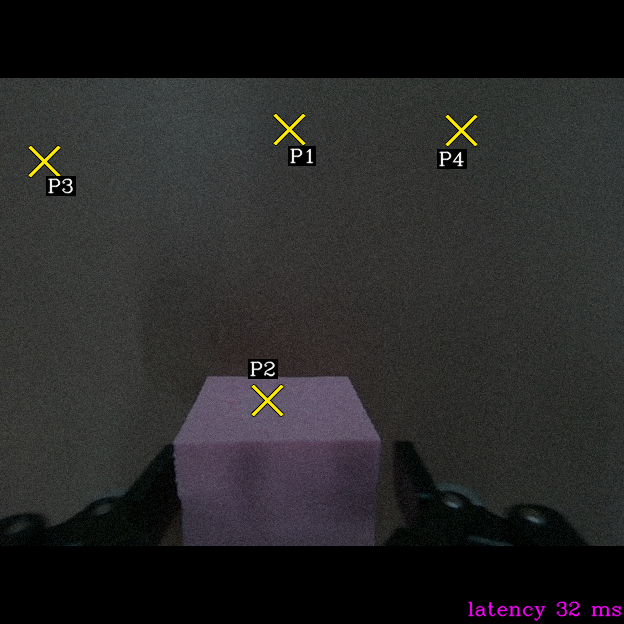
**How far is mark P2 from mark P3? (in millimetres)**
About 129 millimeters.

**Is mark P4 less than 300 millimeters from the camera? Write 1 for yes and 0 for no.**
1

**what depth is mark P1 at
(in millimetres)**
About 154 millimeters.

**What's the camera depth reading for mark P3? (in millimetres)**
About 148 millimeters.

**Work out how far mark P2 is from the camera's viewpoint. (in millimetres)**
About 142 millimeters.

